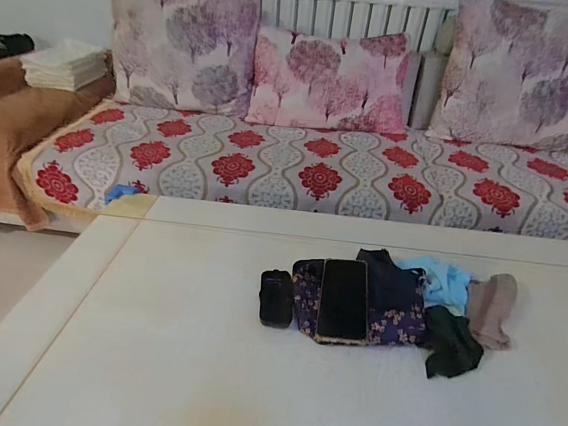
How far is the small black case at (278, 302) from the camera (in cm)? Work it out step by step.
Opposite edges: (276, 269), (276, 328)
Physical size ~ 9.5 cm
Apparent size = 328 - 269 = 59 px
Focal length ~ 350 px
Depth = focal length * physical size / apparent size = 350 * 9.5 / 59 = 56.4 cm
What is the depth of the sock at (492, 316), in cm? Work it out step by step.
Opposite edges: (495, 274), (487, 348)
Physical size ~ 12.3 cm
Apparent size = sqrt((495 - 487)**2 + (348 - 274)**2) = 74 px
Depth = focal length * physical size / apparent size = 350 * 12.3 / 74 = 58.2 cm
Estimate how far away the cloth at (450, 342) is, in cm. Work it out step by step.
Opposite edges: (444, 307), (444, 376)
Physical size ~ 10.4 cm
Apparent size = 376 - 307 = 69 px
Depth = focal length * physical size / apparent size = 350 * 10.4 / 69 = 52.8 cm
